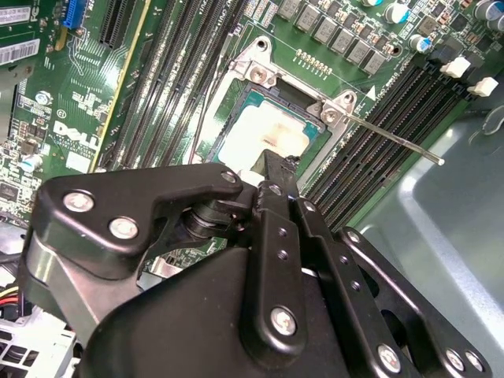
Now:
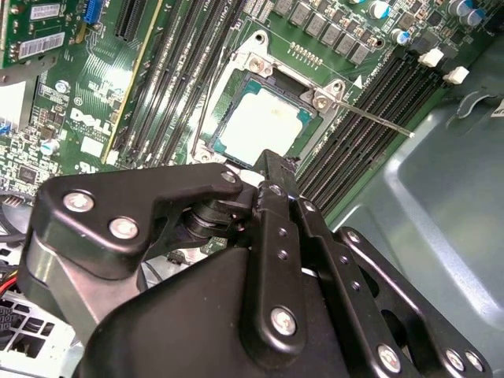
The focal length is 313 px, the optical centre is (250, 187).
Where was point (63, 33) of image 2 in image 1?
[38, 40]
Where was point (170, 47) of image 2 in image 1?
[162, 55]
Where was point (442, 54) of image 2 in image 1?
[468, 64]
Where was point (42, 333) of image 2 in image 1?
[24, 362]
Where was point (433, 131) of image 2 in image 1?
[454, 146]
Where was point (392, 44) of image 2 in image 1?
[410, 52]
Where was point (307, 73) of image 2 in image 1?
[315, 84]
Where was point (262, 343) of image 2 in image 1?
on the gripper
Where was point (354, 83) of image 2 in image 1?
[367, 95]
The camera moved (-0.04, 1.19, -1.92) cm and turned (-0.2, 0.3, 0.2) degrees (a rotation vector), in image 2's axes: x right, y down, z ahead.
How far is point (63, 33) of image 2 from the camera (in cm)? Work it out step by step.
In image 1: (38, 40)
Lens distortion: small
Corrected for the turn = (38, 40) rotated by (0.2, -0.3, -0.2) degrees = (35, 39)
Shift in x = 35 - 63 = -28 px
Pixels from centre = 35 - 250 = -215 px
Depth = (focal length × move right - pixels from centre × move ahead) / shift = (313 × (-0.04) - (-215) × (-1.92)) / (-28) = (-12.52 - 412.8) / (-28) = -425.32 / (-28) = 15.2 cm
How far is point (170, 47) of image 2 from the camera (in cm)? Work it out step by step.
In image 1: (162, 55)
Lens distortion: small
Corrected for the turn = (162, 55) rotated by (0.2, -0.3, -0.2) degrees = (160, 54)
Shift in x = 160 - 170 = -10 px
Pixels from centre = 160 - 250 = -90 px
Depth = (focal length × move right - pixels from centre × move ahead) / shift = (313 × (-0.04) - (-90) × (-1.92)) / (-10) = (-12.52 - 172.8) / (-10) = -185.32 / (-10) = 18.5 cm
